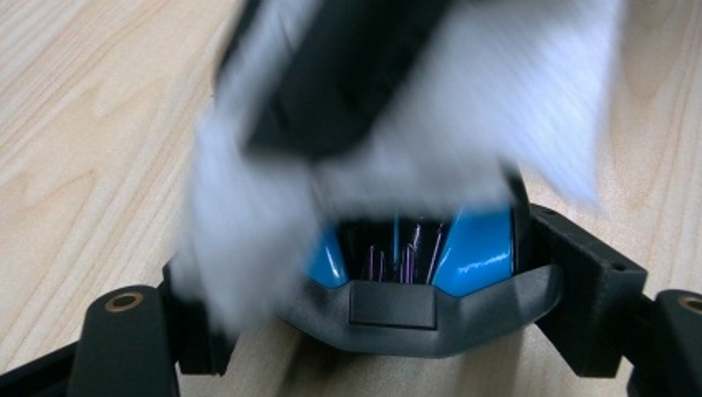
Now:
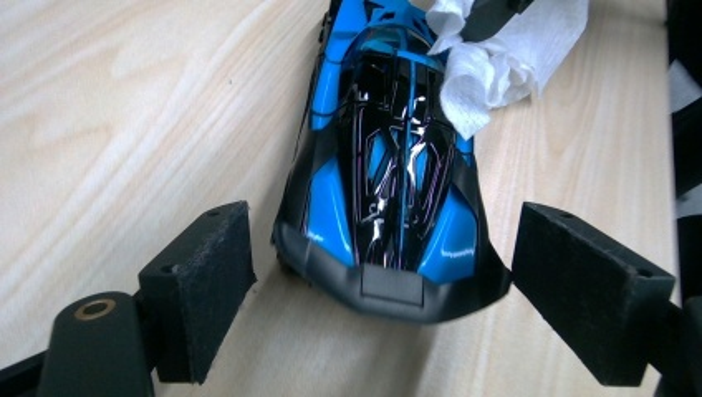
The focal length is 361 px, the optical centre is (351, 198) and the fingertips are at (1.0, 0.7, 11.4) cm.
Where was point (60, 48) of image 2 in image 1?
[48, 98]
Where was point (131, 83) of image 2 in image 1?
[112, 119]
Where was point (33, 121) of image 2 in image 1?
[26, 177]
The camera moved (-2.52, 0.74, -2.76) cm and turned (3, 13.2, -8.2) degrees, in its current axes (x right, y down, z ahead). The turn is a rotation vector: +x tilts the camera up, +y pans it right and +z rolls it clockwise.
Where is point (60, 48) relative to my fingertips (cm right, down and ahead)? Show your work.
Same point in image 1: (48, 98)
Lens distortion: small
Without the rotation = (48, 98) rotated by (-3, -13.2, 8.2) degrees = (-99, 35)
Disparity in x = -99 - 60 = -159 px
Pixels from centre = -99 - 351 = -450 px
Depth = (focal length * move right - pixels from centre * move ahead) / disparity = (361 * (-2.52) - (-450) * (-2.76)) / (-159) = (-909.72 - 1242) / (-159) = -2151.72 / (-159) = 13.5 cm
Right of the camera = (x - centre x) * depth / focal length = (60 - 351) * 13.5 / 361 = -10.9 cm
Down from the camera = (y - centre y) * depth / focal length = (48 - 198) * 13.5 / 361 = -5.6 cm
Offset = (right, down, depth) - fingertips = (-10.9, -5.6, 13.5) - (1.0, 0.7, 11.4) = (-11.9, -6.3, 2.1) cm
Between the fingers? no
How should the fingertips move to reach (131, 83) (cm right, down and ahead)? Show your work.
Same point in image 1: (112, 119)
Lens distortion: small
Without the rotation = (112, 119) rotated by (-3, -13.2, 8.2) degrees = (-10, 78)
Disparity in x = -10 - 131 = -141 px
Pixels from centre = -10 - 351 = -361 px
Depth = (focal length * move right - pixels from centre * move ahead) / disparity = (361 * (-2.52) - (-361) * (-2.76)) / (-141) = (-909.72 - 996.36) / (-141) = -1906.08 / (-141) = 13.5 cm
Right of the camera = (x - centre x) * depth / focal length = (131 - 351) * 13.5 / 361 = -8.2 cm
Down from the camera = (y - centre y) * depth / focal length = (83 - 198) * 13.5 / 361 = -4.3 cm
Offset = (right, down, depth) - fingertips = (-8.2, -4.3, 13.5) - (1.0, 0.7, 11.4) = (-9.2, -5.0, 2.1) cm
Between the fingers? no
